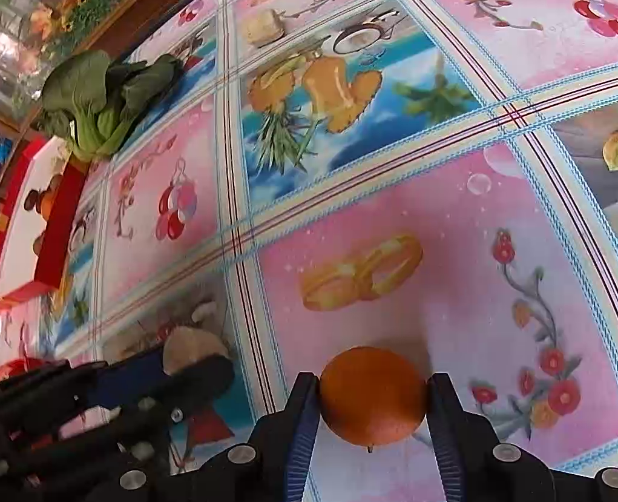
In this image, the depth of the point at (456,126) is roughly 15.2 centimetres.
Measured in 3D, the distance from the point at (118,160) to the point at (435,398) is 32.7 centimetres.
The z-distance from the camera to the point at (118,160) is 30.8 centimetres.
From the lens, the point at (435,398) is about 9.9 centimetres away.
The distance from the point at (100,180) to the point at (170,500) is 32.7 centimetres.
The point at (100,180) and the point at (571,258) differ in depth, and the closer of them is the point at (571,258).
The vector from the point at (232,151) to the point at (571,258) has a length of 18.9 centimetres.
